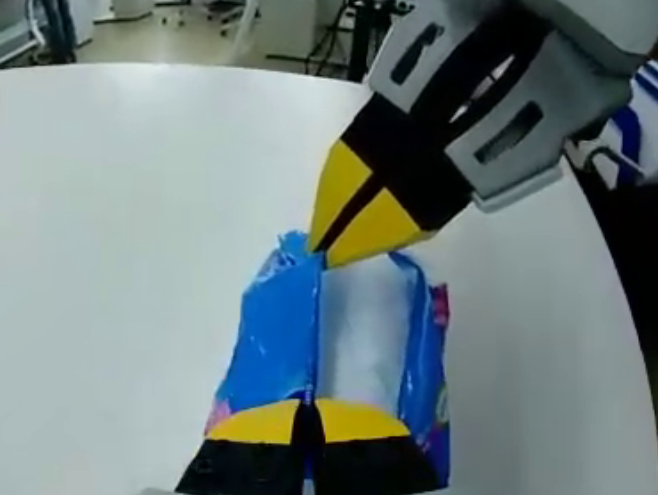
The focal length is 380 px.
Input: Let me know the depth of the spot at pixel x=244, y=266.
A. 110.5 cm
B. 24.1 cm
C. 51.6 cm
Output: B
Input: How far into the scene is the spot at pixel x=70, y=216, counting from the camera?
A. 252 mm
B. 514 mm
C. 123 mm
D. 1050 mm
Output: A
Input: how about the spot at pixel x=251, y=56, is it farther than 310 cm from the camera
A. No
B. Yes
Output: A
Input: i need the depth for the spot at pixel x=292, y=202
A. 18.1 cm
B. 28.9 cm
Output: B
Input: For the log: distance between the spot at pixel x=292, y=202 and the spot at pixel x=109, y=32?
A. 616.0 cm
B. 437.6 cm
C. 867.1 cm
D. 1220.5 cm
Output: B
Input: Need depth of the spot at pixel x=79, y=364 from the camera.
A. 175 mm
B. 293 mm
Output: A
